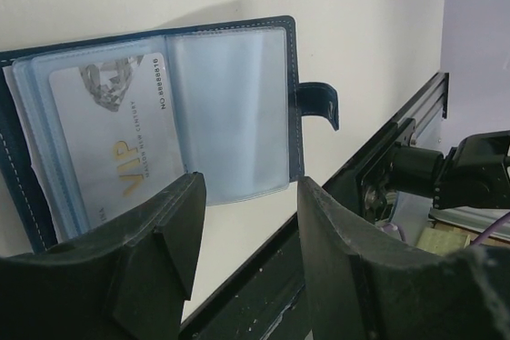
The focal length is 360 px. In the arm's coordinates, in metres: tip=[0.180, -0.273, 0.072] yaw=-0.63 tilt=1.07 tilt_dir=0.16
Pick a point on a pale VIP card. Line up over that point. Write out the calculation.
Pale VIP card: at (114, 105)
Spot straight below the gripper: (166, 157)
Error right in the picture ≈ -0.027 m
Error up in the picture ≈ 0.030 m
Picture right, in the arm's axes = (cos(yaw), sin(yaw)) = (cos(-0.63), sin(-0.63)) = (0.808, -0.589)
Picture up, in the arm's axes = (-sin(yaw), cos(yaw)) = (0.589, 0.808)
Move = error right × picture right + error up × picture up = -0.027 × (0.808, -0.589) + 0.030 × (0.589, 0.808) = (-0.004, 0.040) m
New position = tip + move = (0.180, -0.273) + (-0.004, 0.040) = (0.176, -0.233) m
Distance to move = √((-0.004)² + 0.040²) = 0.040 m
Lined up before moving (within 0.02 m)? 0.040 ≥ 0.02, so no
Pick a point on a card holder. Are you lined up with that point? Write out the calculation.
Card holder: at (241, 100)
Spot straight below the gripper: (166, 157)
Error right in the picture ≈ 0.034 m
Error up in the picture ≈ 0.028 m
Picture right, in the arm's axes = (cos(yaw), sin(yaw)) = (cos(-0.63), sin(-0.63)) = (0.808, -0.589)
Picture up, in the arm's axes = (-sin(yaw), cos(yaw)) = (0.589, 0.808)
Move = error right × picture right + error up × picture up = 0.034 × (0.808, -0.589) + 0.028 × (0.589, 0.808) = (0.044, 0.003) m
New position = tip + move = (0.180, -0.273) + (0.044, 0.003) = (0.224, -0.270) m
Distance to move = √(0.044² + 0.003²) = 0.044 m
Lined up (within 0.02 m)? 0.044 ≥ 0.02, so no
